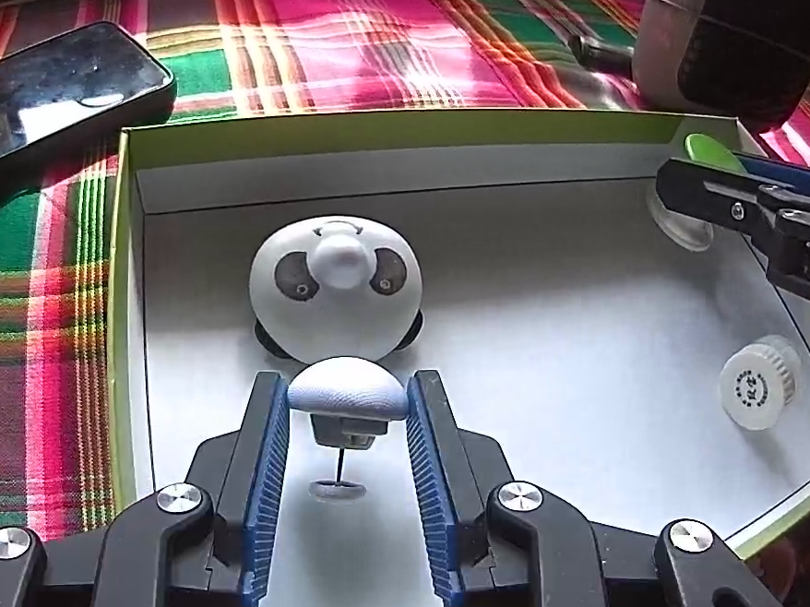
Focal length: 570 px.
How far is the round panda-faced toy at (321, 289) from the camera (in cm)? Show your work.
True span: about 4.5 cm
Edges: (249, 292), (420, 285)
Span in the image = sqrt((420 - 249)^2 + (292 - 285)^2) = 171 px
Depth = focal length * true span / span in the image = 570 * 4.5 / 171 = 15.0 cm
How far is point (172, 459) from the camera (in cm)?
12.4
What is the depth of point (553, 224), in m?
0.190
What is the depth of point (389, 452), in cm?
13.3
